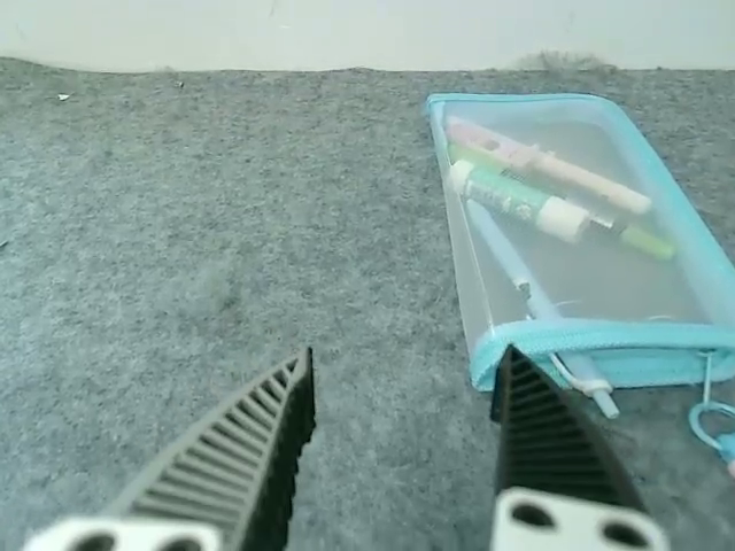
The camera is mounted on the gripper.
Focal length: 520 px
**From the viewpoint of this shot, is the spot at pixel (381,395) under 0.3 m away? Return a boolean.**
True

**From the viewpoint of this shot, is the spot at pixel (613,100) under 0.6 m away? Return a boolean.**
True

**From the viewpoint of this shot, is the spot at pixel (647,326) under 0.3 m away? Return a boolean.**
True

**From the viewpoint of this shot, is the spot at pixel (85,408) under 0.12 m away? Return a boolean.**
False

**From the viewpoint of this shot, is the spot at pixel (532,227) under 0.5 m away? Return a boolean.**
True

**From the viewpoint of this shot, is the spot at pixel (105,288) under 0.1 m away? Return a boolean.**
False

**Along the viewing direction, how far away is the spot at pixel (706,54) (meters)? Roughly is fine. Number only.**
0.34

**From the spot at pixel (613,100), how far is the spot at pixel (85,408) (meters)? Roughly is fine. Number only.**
0.35

